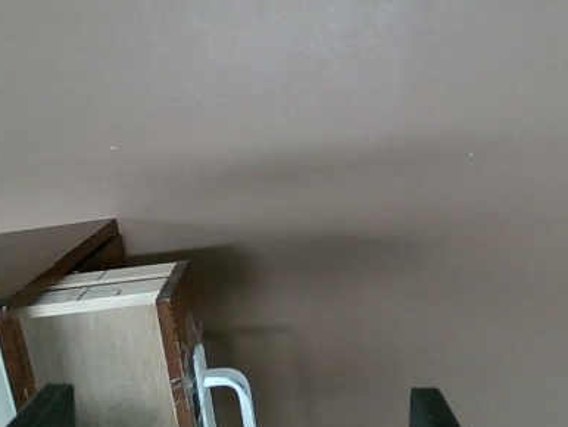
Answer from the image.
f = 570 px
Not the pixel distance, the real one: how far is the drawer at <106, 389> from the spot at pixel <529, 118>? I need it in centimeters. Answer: 41.1 centimeters
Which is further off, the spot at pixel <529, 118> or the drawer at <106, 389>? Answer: the spot at pixel <529, 118>
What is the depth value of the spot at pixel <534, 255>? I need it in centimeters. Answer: 53.8 centimeters
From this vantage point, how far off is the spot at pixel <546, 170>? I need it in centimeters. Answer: 51.7 centimeters
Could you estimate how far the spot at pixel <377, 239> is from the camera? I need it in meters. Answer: 0.542 meters
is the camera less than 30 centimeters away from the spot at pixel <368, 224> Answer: no
